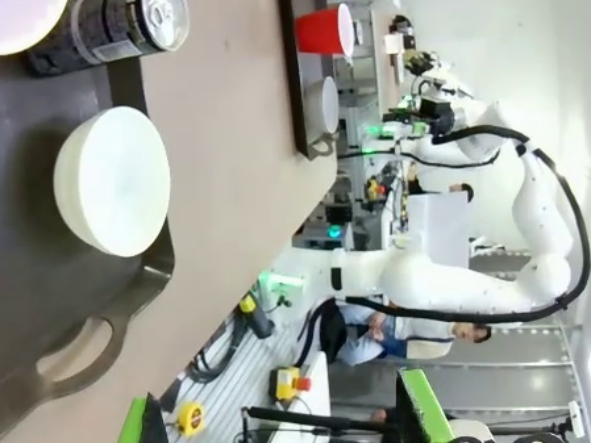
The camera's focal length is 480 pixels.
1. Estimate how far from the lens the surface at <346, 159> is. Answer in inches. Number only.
101.0
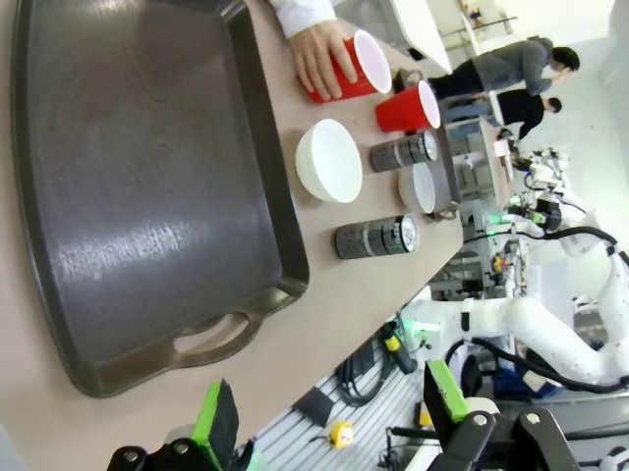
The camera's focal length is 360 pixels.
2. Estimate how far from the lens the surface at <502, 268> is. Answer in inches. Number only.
89.5
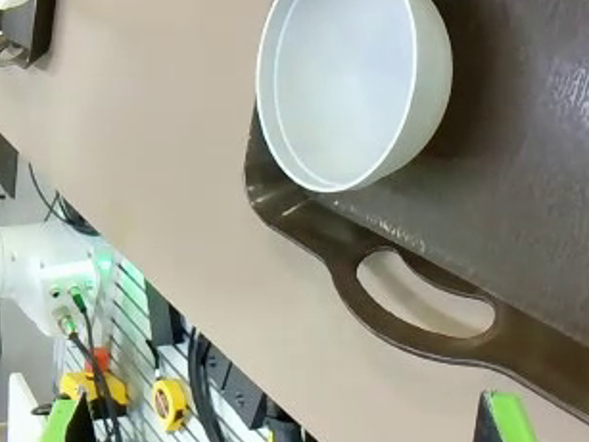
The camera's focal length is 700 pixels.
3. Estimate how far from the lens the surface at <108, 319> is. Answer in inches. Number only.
40.2
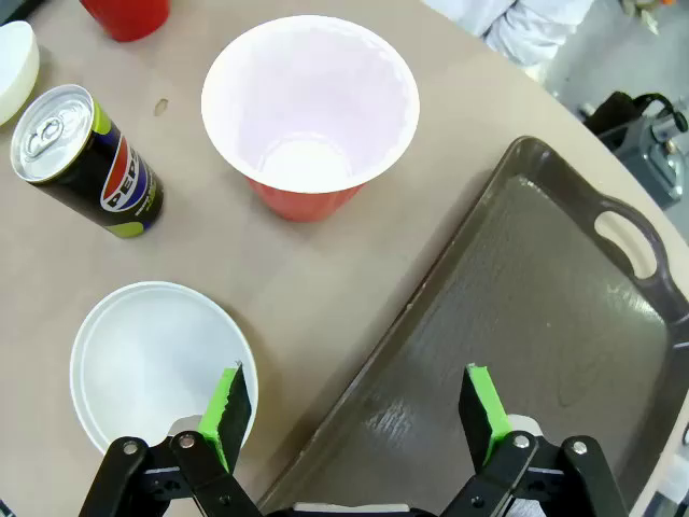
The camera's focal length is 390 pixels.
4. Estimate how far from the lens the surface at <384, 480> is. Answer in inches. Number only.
9.1
